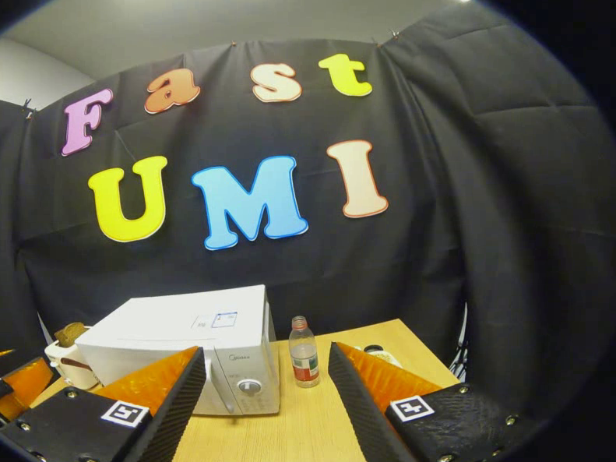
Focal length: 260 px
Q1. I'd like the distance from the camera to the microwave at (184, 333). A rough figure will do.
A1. Its depth is about 37 cm.

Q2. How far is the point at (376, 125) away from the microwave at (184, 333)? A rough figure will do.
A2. They're about 96 cm apart.

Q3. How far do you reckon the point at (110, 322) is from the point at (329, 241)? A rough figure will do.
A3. About 69 cm, straight-line.

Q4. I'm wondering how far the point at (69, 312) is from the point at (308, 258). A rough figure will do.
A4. The distance is about 98 cm.

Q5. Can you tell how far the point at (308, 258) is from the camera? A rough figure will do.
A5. Approximately 81 cm.

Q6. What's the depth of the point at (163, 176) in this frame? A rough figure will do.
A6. It's about 72 cm away.

